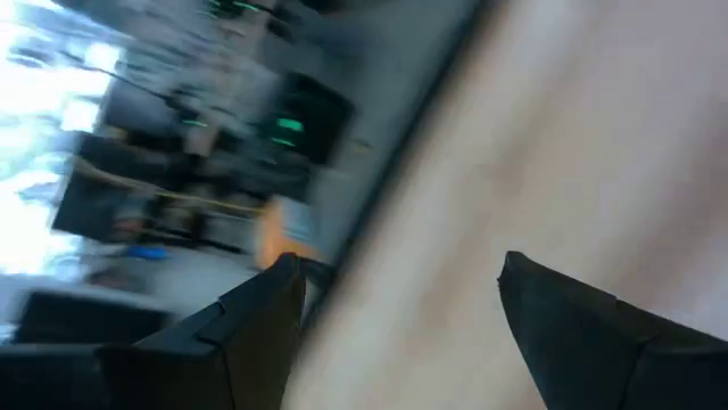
Q: How far away from the viewer does the point at (570, 183) sit in cm?
A: 19.9 centimetres
Q: nearer the camera? the point at (611, 318) or the point at (480, 158)
A: the point at (611, 318)
Q: In this picture, how far from the camera is the point at (512, 287) in cm?
A: 9.6 centimetres
Q: How far from the camera would you say the point at (692, 324) is in cm?
A: 13.9 centimetres
